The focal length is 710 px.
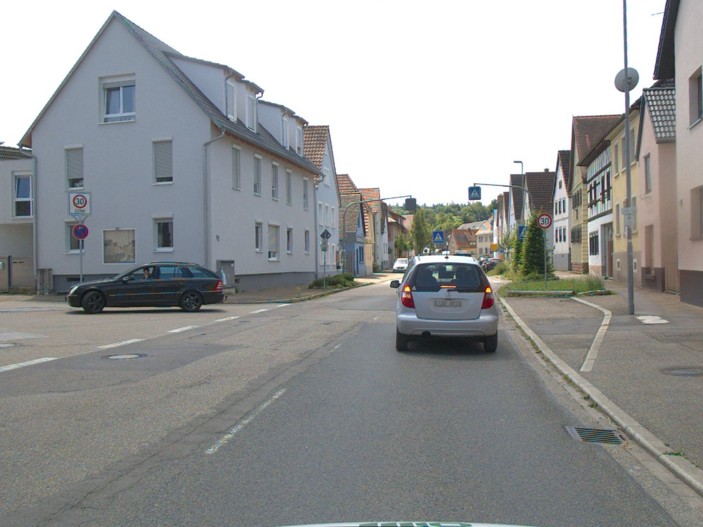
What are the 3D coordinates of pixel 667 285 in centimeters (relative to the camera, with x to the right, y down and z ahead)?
(1117, 73, 2471)

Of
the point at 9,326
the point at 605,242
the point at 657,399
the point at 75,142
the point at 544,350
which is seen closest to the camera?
the point at 657,399

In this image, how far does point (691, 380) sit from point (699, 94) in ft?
40.8

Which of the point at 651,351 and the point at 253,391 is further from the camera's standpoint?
the point at 651,351

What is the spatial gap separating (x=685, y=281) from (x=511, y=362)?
36.9ft

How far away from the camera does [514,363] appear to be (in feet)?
35.5

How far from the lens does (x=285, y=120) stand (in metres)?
39.3

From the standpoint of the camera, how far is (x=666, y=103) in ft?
85.0

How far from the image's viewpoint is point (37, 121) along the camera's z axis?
31.2 m

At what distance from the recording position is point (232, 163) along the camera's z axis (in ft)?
102

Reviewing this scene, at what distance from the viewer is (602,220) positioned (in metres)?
39.9

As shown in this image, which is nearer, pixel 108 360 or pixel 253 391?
pixel 253 391

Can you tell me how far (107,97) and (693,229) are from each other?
939 inches

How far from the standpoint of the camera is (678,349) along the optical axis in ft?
35.9

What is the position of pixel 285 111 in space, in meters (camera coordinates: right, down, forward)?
(-3.57, -7.88, 38.60)

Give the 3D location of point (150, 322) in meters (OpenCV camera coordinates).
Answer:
(-4.97, 1.39, 17.79)

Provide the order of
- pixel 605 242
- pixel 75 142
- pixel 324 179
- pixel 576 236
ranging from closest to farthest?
pixel 75 142, pixel 605 242, pixel 324 179, pixel 576 236

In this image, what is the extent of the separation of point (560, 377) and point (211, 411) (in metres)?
4.86

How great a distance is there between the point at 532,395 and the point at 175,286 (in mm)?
14754

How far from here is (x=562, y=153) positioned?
6385 cm

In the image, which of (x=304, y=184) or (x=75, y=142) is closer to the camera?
(x=75, y=142)

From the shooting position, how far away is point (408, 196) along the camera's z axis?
52.9m

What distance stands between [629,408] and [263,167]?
94.8 feet
